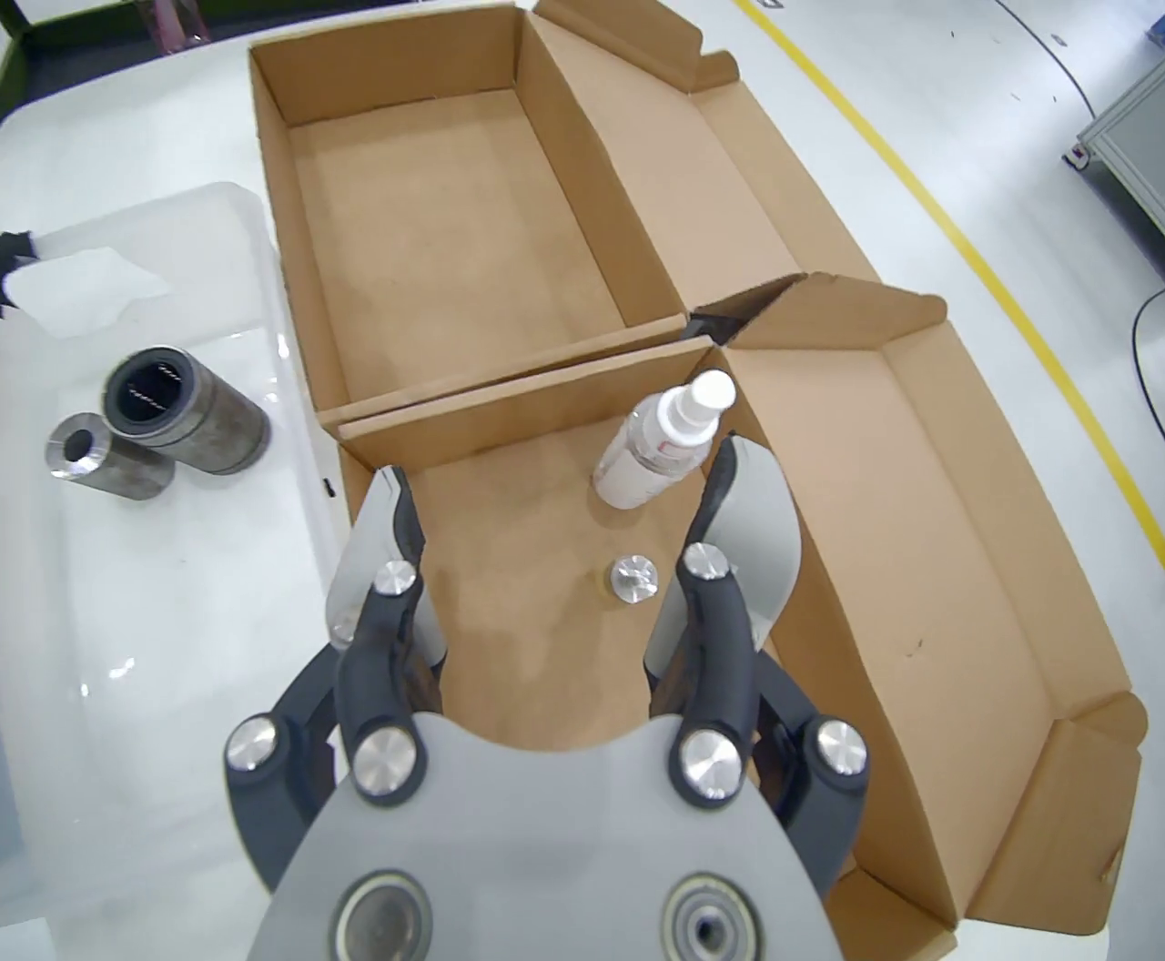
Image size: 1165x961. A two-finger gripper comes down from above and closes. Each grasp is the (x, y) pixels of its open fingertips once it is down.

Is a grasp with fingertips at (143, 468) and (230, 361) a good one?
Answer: Yes

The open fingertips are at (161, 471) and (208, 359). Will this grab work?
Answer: Yes

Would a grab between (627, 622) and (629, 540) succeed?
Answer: No

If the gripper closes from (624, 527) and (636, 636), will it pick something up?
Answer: No

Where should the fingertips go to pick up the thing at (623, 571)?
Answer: [[590, 570], [666, 590]]

